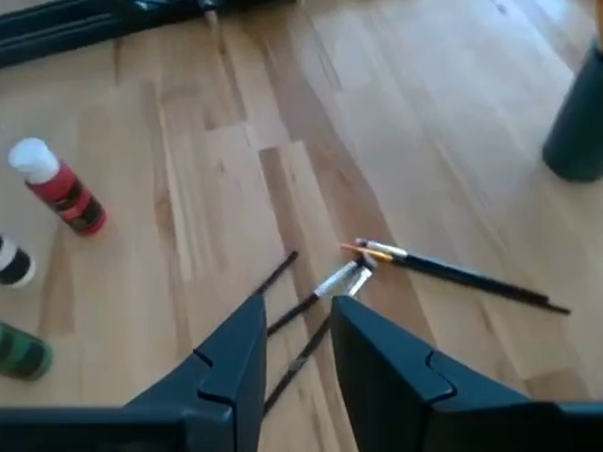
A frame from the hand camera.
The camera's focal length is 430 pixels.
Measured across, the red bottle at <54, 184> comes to 3.1 cm.
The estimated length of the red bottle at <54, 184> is 9.9 cm.
